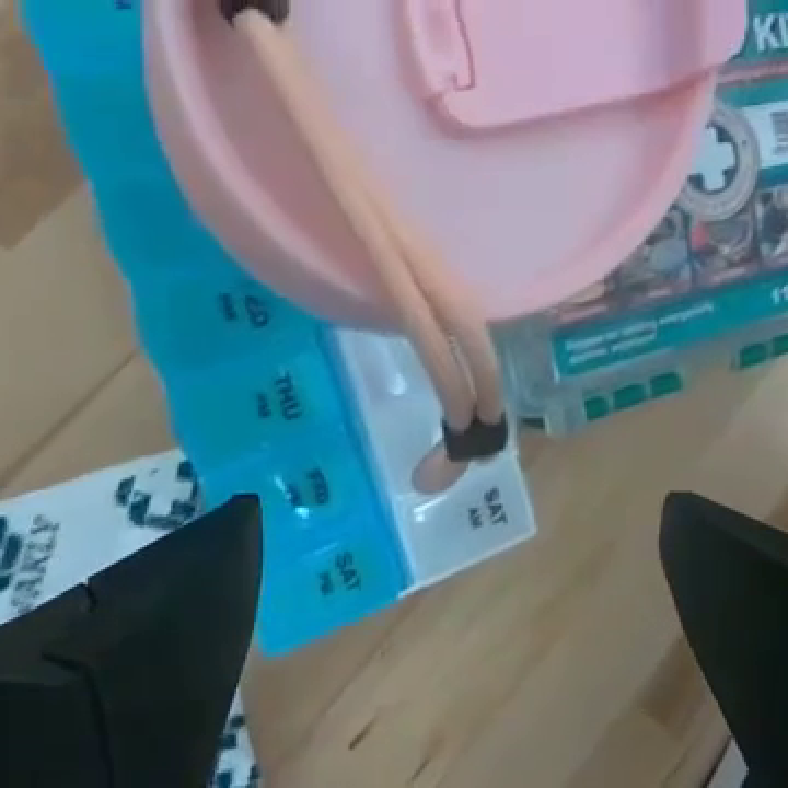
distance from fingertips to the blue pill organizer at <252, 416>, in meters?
0.093 m

